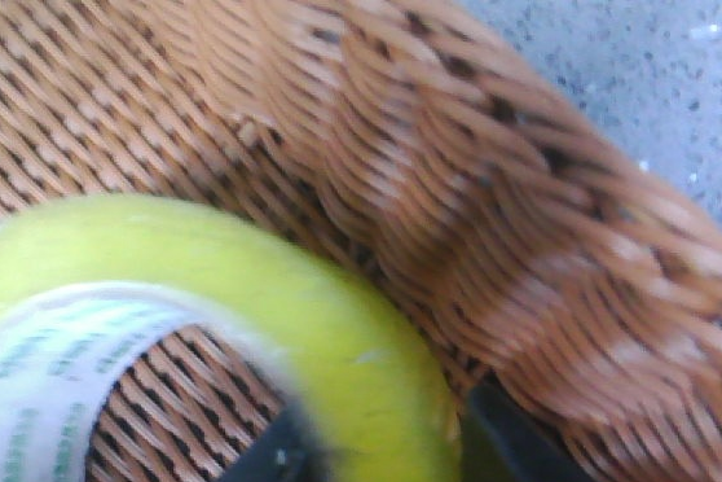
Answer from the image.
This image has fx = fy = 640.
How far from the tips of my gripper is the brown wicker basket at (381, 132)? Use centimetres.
6.4
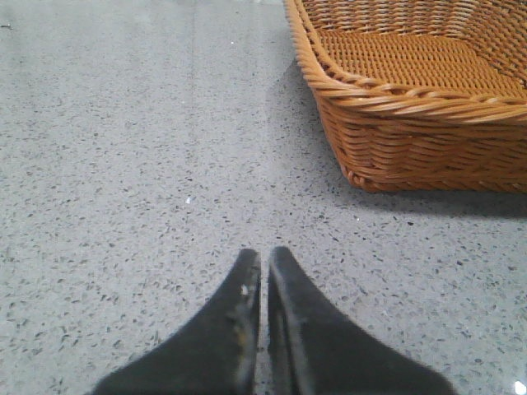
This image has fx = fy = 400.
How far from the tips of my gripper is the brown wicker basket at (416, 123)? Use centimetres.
10.4
